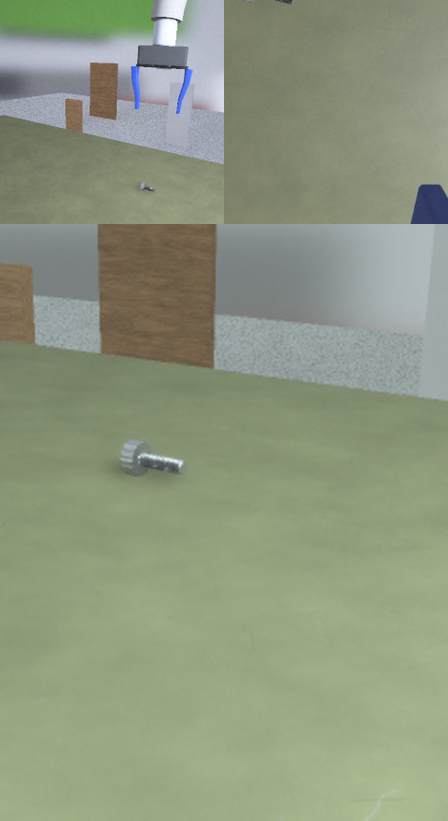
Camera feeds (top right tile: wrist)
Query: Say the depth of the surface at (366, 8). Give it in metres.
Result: 0.32 metres
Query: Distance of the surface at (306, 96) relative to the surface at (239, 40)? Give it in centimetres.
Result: 7 centimetres
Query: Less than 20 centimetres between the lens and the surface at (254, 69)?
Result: no
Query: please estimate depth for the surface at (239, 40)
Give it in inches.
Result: 13 inches
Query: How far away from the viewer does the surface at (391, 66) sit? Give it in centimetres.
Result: 35 centimetres
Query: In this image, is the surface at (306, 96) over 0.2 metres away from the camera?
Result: yes
